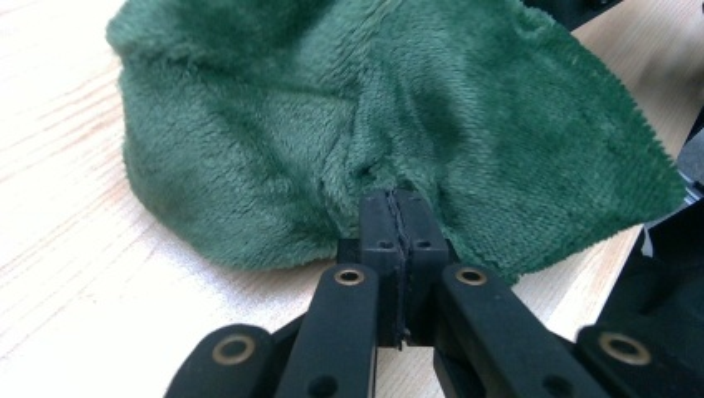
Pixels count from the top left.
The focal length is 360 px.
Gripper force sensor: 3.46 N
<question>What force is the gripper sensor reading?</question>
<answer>The gripper force sensor reads 3.46 N.</answer>
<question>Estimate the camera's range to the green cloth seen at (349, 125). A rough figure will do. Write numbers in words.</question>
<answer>ten centimetres</answer>
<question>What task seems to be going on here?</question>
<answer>Handling a cloth, perhaps folding it</answer>
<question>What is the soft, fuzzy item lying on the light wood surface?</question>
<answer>A green cloth</answer>
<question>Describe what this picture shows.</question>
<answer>A black robot gripper is closed at the edge of a fuzzy green cloth on a light wooden table.</answer>
